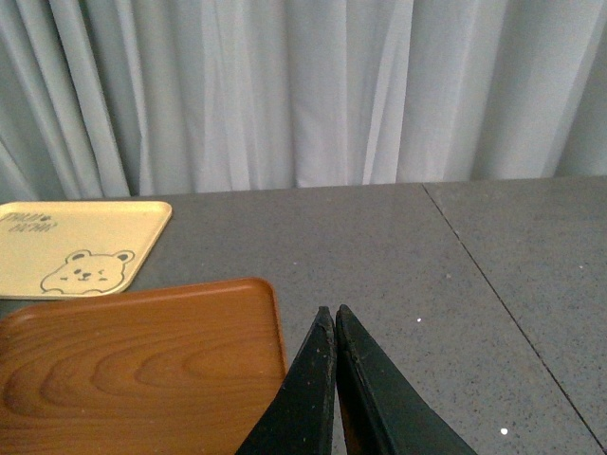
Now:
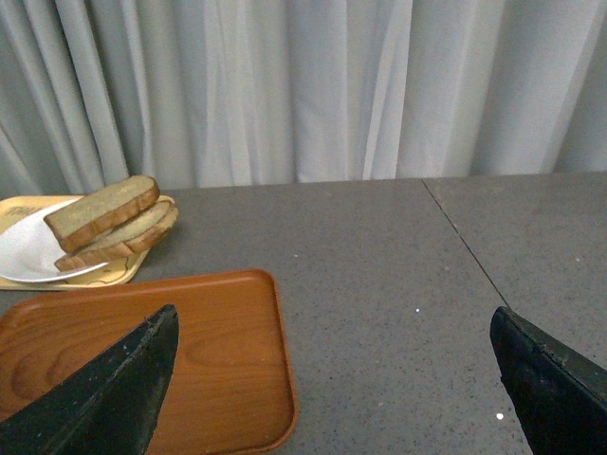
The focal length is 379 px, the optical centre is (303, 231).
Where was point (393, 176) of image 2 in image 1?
[393, 181]
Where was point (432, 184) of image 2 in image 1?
[433, 189]
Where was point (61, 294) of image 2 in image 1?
[56, 303]
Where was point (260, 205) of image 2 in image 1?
[259, 210]
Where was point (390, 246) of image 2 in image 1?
[390, 253]
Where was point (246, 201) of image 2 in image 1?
[244, 206]
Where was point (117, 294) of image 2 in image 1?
[113, 304]
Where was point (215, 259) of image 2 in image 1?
[213, 266]
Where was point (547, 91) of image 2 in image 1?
[549, 95]
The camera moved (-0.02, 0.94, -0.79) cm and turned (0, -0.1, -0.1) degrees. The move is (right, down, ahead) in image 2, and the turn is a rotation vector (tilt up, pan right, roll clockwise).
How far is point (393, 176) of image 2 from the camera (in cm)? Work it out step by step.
Match in image 1: (393, 181)
Lens distortion: small
Without the rotation = (393, 181) rotated by (0, 0.1, 0.1) degrees = (394, 181)
Parallax in y = 181 - 176 = 5 px, too small to triangulate
Depth by eye ≈ 69.2 cm
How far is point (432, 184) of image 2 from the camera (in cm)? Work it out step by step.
Match in image 1: (433, 189)
Lens distortion: small
Without the rotation = (433, 189) rotated by (0, 0.1, 0.1) degrees = (434, 189)
Parallax in y = 189 - 184 = 5 px, too small to triangulate
Depth by eye ≈ 70.4 cm
